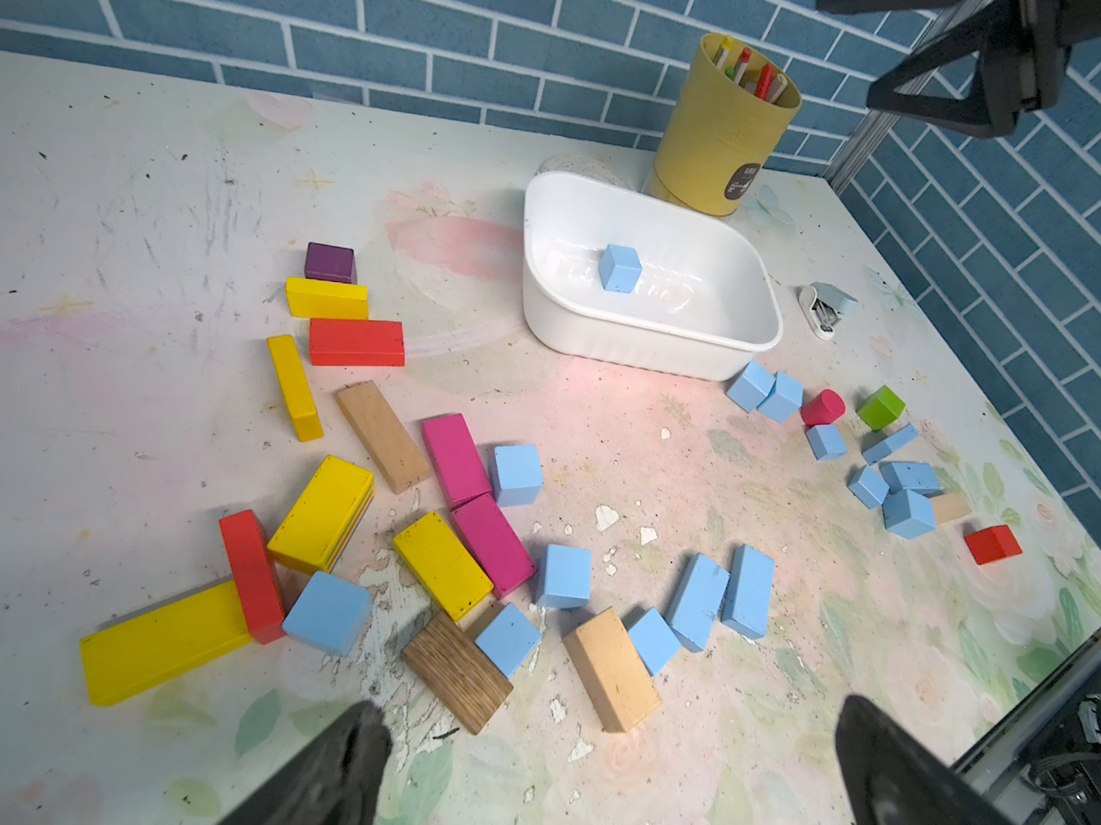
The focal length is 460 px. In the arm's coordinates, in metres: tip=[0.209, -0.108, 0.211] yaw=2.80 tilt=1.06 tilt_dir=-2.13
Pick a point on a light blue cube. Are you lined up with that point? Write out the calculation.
Light blue cube: at (327, 617)
Where the gripper would land if lowered straight down: (482, 731)
Gap right in the picture ≈ -0.085 m
Gap up in the picture ≈ 0.046 m
Picture right, in the arm's axes = (cos(yaw), sin(yaw)) = (cos(2.80), sin(2.80)) = (-0.942, 0.335)
Picture up, in the arm's axes = (-sin(yaw), cos(yaw)) = (-0.335, -0.942)
Move = gap right × picture right + gap up × picture up = -0.085 × (-0.942, 0.335) + 0.046 × (-0.335, -0.942) = (0.065, -0.072) m
Goal = tip + move = (0.209, -0.108) + (0.065, -0.072) = (0.274, -0.180) m
Length of the move = √(0.065² + (-0.072)²) = 0.097 m
Lined up (within 0.02 m)? 0.097 ≥ 0.02, so no
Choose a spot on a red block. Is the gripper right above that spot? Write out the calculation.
Red block: at (240, 528)
Where the gripper would land if lowered straight down: (482, 731)
Gap right in the picture ≈ -0.136 m
Gap up in the picture ≈ 0.083 m
Picture right, in the arm's axes = (cos(yaw), sin(yaw)) = (cos(2.80), sin(2.80)) = (-0.942, 0.335)
Picture up, in the arm's axes = (-sin(yaw), cos(yaw)) = (-0.335, -0.942)
Move = gap right × picture right + gap up × picture up = -0.136 × (-0.942, 0.335) + 0.083 × (-0.335, -0.942) = (0.100, -0.124) m
Goal = tip + move = (0.209, -0.108) + (0.100, -0.124) = (0.309, -0.232) m
Length of the move = √(0.100² + (-0.124)²) = 0.159 m
Lined up (within 0.02 m)? 0.159 ≥ 0.02, so no
